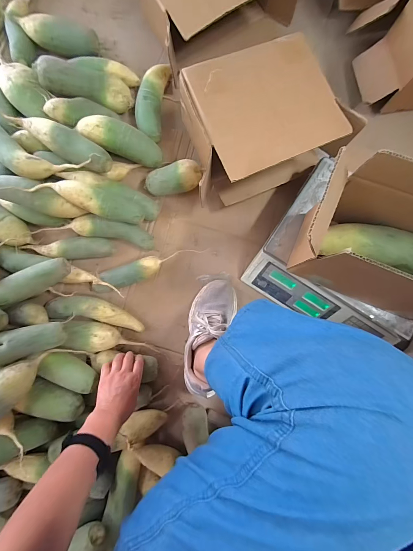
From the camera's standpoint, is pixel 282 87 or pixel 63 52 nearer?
pixel 282 87

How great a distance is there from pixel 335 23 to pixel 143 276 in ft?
2.576

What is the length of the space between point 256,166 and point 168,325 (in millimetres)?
388

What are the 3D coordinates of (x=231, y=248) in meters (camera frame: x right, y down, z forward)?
(0.060, -0.065, 0.643)

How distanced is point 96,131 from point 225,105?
0.893ft

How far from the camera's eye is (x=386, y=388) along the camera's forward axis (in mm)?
168

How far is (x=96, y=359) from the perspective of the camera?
57.0 cm

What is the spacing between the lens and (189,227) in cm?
64.3

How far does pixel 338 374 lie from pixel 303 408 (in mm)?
34

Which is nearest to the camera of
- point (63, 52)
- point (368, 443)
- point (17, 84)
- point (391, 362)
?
point (368, 443)

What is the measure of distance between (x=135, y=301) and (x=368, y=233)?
0.488 meters

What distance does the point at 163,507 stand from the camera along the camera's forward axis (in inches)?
10.92

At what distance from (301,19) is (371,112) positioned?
0.315 metres

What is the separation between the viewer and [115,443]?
0.515 metres

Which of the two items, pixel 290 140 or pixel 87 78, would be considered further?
pixel 87 78

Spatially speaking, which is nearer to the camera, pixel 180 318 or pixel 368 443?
pixel 368 443

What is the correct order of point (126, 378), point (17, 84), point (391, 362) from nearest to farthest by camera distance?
point (391, 362) < point (126, 378) < point (17, 84)

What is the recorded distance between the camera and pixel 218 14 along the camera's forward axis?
53.5cm

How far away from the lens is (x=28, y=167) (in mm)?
536

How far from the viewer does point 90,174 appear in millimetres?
570

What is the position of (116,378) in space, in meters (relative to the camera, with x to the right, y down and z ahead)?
(-0.168, 0.192, 0.496)

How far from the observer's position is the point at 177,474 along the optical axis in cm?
30.0

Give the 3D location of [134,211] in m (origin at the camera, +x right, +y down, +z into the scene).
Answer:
(-0.150, -0.133, 0.558)
